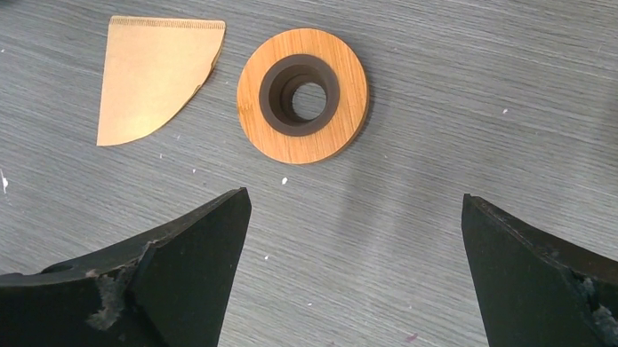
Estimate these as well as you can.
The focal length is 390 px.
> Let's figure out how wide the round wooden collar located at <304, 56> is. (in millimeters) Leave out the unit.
100
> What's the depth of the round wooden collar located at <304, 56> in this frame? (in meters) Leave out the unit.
0.279
